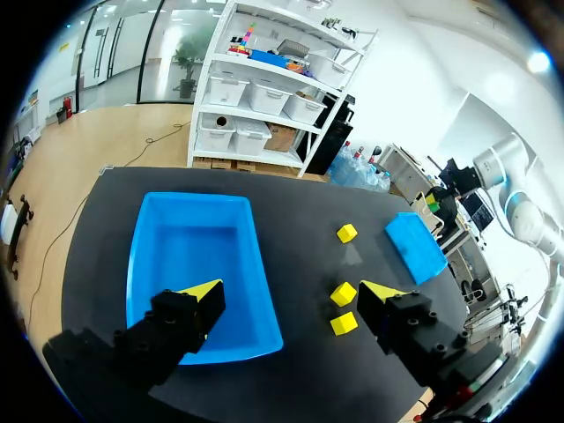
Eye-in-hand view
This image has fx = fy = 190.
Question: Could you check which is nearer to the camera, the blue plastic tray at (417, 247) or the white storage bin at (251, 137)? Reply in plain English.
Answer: That would be the blue plastic tray.

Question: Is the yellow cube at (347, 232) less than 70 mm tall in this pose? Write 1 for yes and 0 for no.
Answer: 1

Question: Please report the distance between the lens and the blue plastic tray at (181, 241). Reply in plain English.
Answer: 264 mm or so.

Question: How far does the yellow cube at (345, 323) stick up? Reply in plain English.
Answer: I'd say 31 mm.

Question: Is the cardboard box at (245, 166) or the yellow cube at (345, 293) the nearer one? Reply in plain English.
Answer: That's the yellow cube.

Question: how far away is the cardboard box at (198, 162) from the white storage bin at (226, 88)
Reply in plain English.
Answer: It's about 684 mm.

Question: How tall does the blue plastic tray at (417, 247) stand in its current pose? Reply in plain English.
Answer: I'd say 77 mm.

